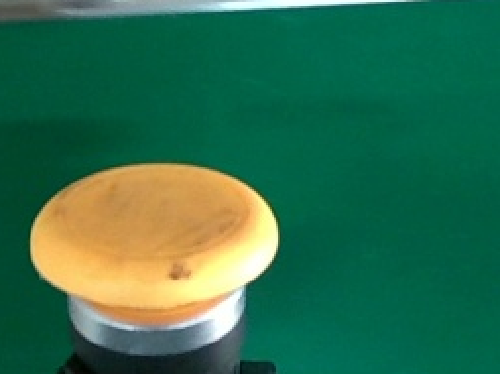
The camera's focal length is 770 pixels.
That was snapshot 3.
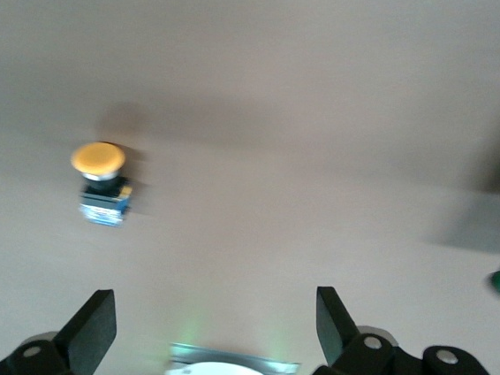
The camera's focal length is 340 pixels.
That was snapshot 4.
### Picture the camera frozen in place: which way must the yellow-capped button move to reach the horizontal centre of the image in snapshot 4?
Right.

